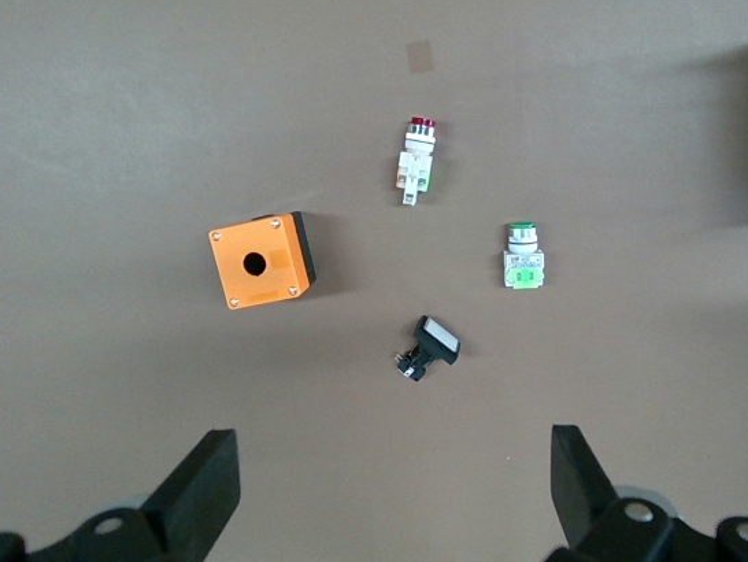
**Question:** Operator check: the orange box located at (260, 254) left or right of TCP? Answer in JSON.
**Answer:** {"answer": "left"}

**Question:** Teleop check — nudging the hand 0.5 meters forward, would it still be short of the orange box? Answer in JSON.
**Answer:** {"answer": false}

